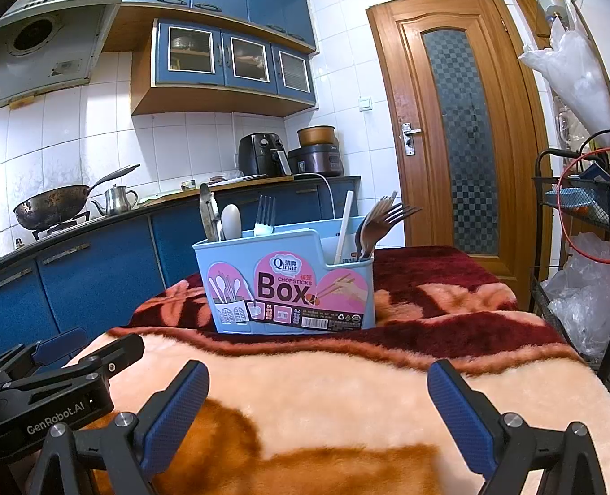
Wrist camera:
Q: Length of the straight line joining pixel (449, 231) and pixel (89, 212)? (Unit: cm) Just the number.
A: 163.2
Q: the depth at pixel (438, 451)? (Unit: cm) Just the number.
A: 10.6
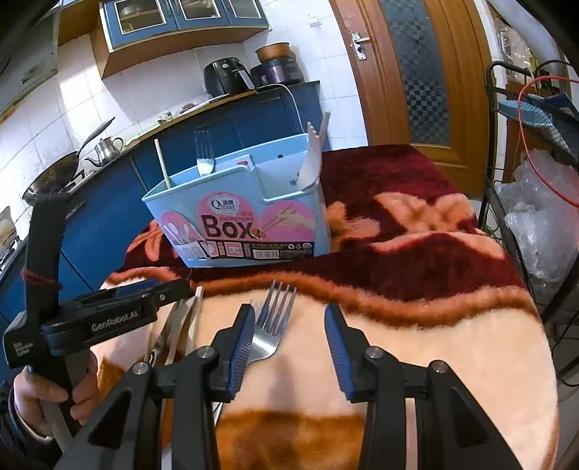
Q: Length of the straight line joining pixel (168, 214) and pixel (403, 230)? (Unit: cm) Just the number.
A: 25.6
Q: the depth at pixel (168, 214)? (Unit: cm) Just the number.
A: 21.6
